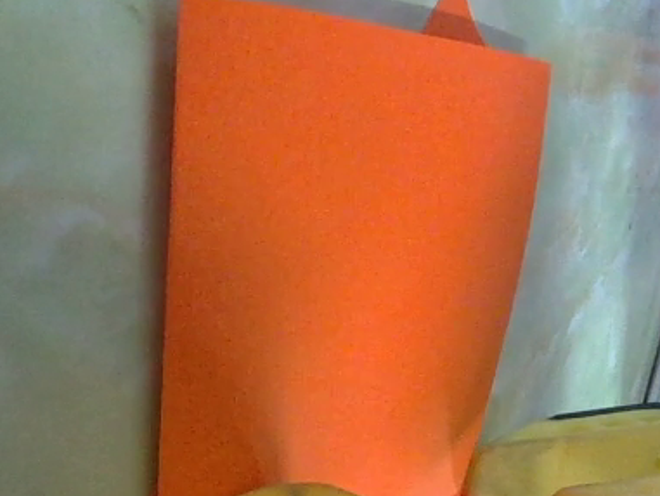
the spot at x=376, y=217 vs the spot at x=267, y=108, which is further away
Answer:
spot at x=376, y=217
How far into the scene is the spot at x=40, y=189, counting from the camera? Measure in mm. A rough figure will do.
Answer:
58
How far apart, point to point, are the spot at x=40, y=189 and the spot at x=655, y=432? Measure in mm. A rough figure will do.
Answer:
157
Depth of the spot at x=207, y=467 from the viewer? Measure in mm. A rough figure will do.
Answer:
82
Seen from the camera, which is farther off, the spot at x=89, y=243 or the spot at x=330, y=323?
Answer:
spot at x=330, y=323
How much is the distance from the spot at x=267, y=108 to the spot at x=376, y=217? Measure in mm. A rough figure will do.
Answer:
31
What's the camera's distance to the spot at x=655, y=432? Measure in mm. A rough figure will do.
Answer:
166
